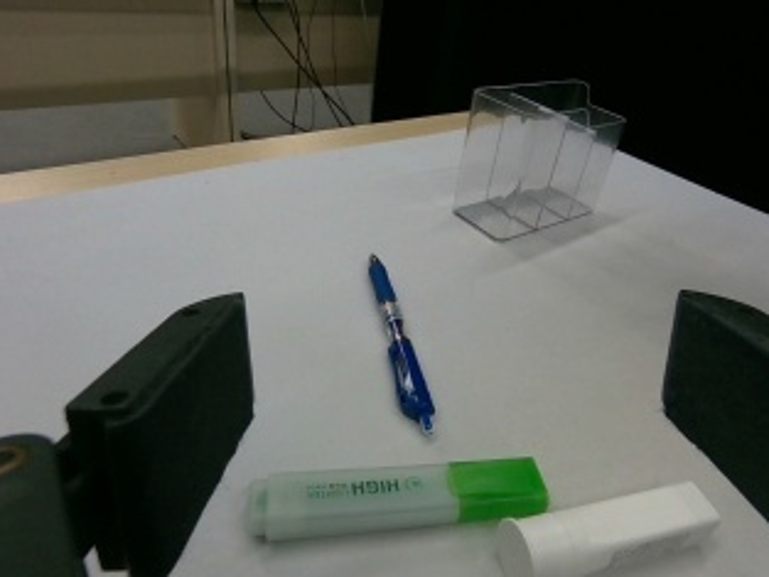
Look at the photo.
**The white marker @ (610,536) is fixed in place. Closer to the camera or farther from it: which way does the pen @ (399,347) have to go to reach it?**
closer

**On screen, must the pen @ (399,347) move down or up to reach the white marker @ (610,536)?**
down

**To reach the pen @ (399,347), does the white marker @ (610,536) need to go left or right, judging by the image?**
left

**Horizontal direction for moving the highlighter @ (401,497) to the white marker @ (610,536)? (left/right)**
right

